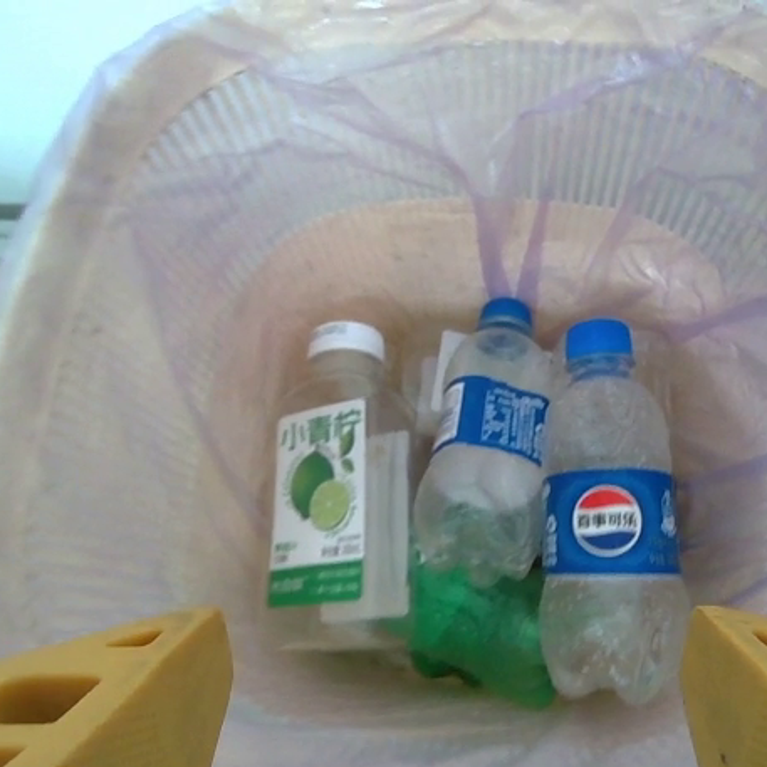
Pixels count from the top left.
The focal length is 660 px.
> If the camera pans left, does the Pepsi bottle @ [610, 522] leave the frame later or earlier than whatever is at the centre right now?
earlier
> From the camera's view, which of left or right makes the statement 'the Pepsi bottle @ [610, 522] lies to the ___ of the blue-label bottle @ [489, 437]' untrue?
left
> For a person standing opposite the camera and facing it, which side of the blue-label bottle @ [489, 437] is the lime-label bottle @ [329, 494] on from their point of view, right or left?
right
